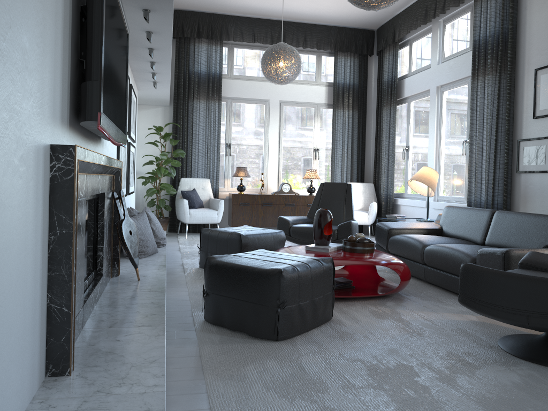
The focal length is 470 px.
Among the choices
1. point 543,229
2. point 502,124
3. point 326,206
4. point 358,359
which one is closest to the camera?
point 358,359

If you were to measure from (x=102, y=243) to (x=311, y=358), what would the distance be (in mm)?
1346

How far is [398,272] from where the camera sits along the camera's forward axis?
10.7 ft

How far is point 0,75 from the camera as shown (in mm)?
1072

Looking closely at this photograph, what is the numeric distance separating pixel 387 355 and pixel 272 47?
436 cm

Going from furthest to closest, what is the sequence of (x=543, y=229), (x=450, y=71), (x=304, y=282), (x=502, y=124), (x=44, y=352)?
(x=450, y=71) → (x=502, y=124) → (x=543, y=229) → (x=304, y=282) → (x=44, y=352)

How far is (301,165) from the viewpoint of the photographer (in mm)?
7597

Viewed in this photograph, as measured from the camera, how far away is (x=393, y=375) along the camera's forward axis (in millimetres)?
2020

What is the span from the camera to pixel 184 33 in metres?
6.96

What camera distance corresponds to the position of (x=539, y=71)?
4382mm

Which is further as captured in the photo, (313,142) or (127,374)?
(313,142)

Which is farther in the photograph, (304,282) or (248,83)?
(248,83)

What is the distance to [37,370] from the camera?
1461 mm

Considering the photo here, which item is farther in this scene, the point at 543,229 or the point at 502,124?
the point at 502,124

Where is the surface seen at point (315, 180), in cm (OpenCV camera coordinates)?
(67, -9, 763)

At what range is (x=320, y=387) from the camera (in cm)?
189

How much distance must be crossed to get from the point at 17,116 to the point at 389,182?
6322 millimetres

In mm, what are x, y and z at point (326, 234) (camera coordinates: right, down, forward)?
(410, 371, 3689)

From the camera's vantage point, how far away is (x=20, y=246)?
1255 millimetres

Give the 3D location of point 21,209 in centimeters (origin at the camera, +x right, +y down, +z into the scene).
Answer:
(-67, 6, 126)

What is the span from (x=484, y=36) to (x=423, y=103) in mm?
1580

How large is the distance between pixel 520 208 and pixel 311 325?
9.87ft

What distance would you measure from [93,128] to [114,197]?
1.04 metres
